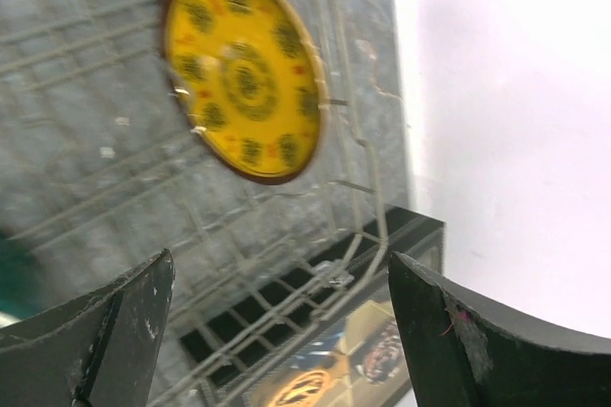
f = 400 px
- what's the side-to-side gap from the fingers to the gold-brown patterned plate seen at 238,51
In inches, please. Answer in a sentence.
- It comes to 1.1 inches to the left.
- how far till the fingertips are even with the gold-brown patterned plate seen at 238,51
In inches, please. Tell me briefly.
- 6.6 inches in the pointing direction.
